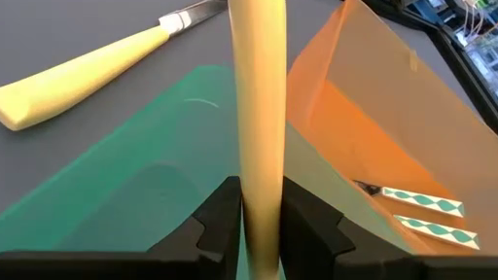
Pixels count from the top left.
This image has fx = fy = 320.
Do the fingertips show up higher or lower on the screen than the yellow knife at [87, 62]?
lower
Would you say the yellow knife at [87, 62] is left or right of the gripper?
left
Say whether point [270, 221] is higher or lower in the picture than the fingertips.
lower
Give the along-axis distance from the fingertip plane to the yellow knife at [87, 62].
6.8 cm
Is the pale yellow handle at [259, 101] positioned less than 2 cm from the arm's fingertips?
no
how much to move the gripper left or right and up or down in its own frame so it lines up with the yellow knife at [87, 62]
left by 8.2 cm, then up by 3.5 cm
